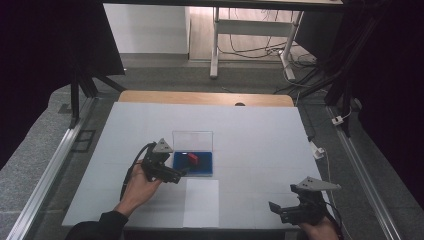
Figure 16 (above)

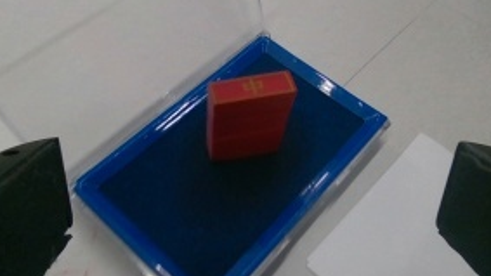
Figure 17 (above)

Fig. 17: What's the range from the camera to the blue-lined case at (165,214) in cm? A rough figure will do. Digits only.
16
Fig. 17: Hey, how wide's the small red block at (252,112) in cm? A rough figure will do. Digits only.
4
